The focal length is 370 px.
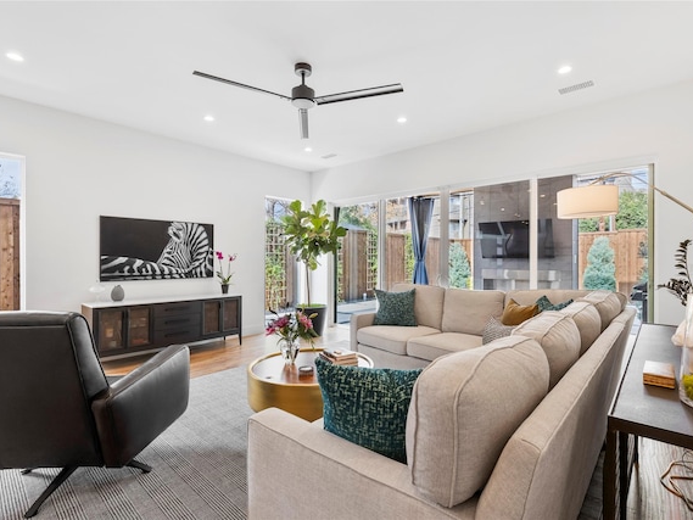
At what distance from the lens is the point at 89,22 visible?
2532mm

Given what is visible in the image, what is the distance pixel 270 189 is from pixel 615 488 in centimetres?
576

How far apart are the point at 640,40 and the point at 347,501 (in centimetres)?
348

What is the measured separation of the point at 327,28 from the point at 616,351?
262cm

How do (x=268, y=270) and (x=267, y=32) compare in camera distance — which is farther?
(x=268, y=270)

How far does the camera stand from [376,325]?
399 centimetres

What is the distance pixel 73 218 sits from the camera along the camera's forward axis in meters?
4.21

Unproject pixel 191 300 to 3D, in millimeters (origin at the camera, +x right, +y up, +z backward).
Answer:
(-1957, -511, -4730)

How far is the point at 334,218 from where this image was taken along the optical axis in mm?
6561

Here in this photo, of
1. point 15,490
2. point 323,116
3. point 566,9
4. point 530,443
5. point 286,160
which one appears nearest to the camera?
point 530,443

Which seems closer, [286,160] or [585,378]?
[585,378]

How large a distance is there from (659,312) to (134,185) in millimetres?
5885

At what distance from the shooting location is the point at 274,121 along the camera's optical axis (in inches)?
167

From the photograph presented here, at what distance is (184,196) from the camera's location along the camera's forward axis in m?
5.13

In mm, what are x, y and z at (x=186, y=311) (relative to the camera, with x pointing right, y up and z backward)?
(-2002, -644, -4692)

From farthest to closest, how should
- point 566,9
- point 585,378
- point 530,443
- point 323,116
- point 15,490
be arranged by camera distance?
point 323,116
point 566,9
point 15,490
point 585,378
point 530,443

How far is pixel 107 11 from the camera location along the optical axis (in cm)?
241

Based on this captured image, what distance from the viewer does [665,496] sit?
70.3 inches

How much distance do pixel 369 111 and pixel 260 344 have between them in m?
3.35

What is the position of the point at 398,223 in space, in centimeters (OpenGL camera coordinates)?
(83, 57, -577)

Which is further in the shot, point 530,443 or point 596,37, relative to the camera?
point 596,37

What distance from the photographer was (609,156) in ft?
11.8

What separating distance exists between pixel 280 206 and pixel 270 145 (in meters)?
1.39
